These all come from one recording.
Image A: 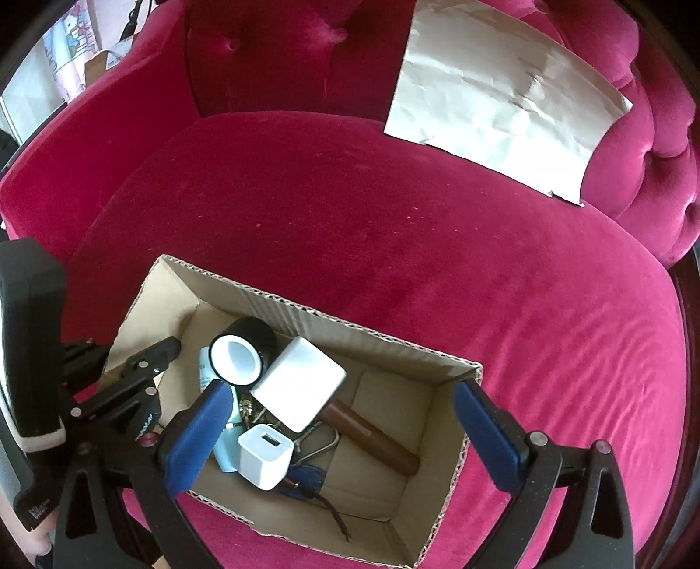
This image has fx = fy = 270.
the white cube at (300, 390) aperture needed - 4 cm
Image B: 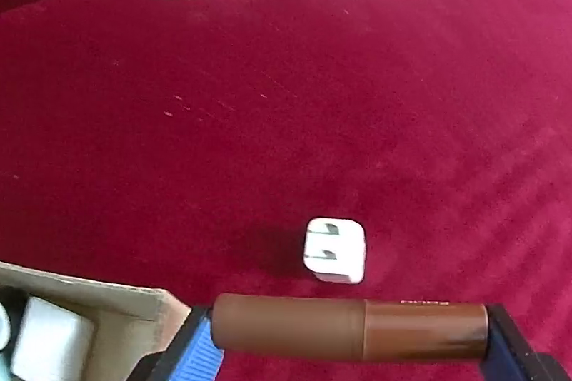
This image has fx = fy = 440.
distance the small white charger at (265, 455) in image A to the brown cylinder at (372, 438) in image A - 7 cm
